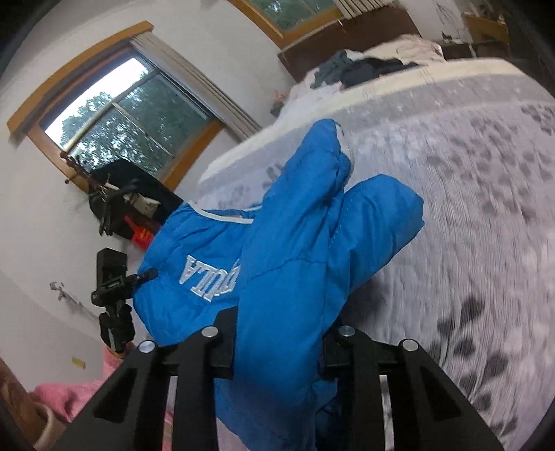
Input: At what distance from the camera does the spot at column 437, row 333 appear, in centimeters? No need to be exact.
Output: Roughly 13 centimeters
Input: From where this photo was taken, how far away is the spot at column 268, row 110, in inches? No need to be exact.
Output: Roughly 98 inches
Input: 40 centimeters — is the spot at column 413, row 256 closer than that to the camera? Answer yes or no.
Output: Yes
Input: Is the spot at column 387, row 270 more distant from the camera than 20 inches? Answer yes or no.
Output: No
